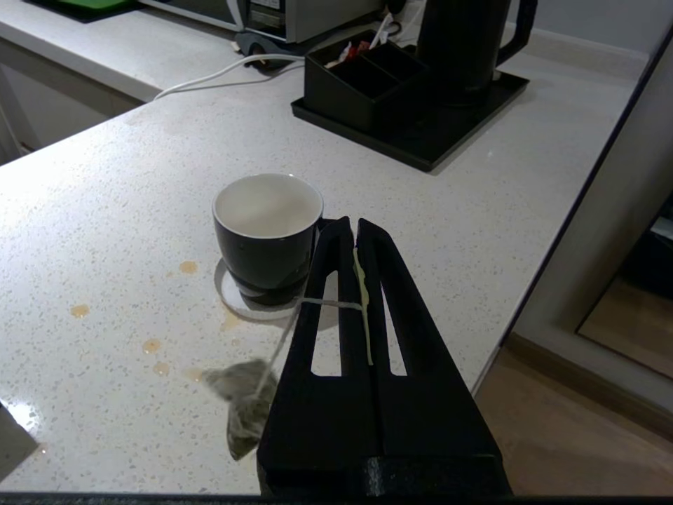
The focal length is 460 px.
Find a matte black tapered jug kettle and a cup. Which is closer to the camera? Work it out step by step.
Matte black tapered jug kettle: at (462, 51), depth ≈ 66.9 cm
Cup: at (268, 205), depth ≈ 40.4 cm
Compare the depths: 40.4 < 66.9
Closer to the camera: cup
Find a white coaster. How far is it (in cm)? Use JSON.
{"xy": [253, 311], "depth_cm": 42.1}
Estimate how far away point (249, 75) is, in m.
0.781
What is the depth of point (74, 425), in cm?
33.7
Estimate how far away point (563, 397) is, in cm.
127.6
